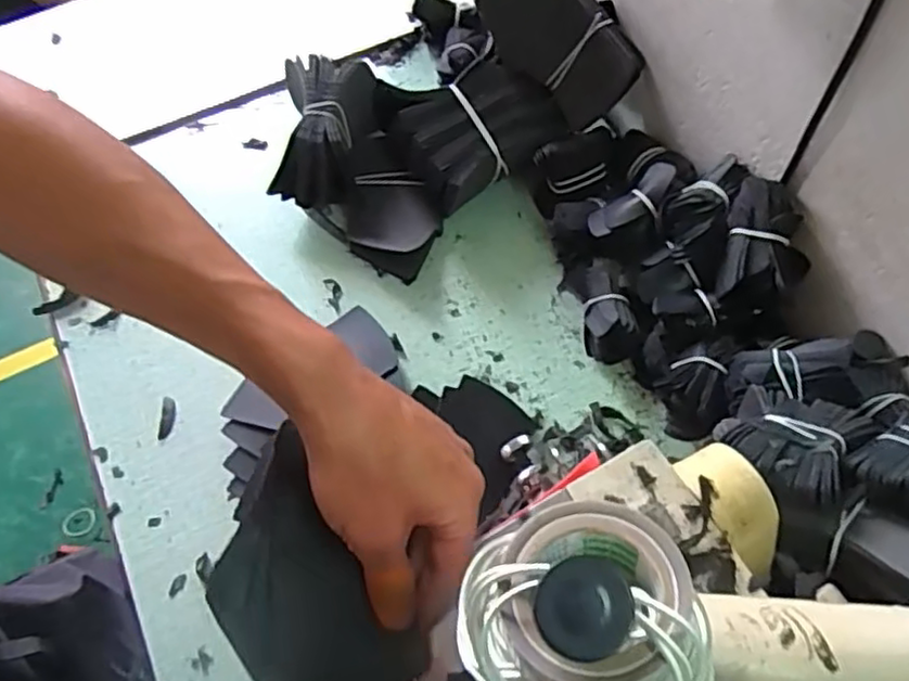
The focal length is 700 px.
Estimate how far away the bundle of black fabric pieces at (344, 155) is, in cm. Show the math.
Edges: (363, 60), (363, 261)
True span ≈ 18.2 cm
Span in pixels = 261 − 60 = 201 px
Distance = focal length × true span ÷ span in pixels = 700 × 18.2 ÷ 201 = 63.4 cm
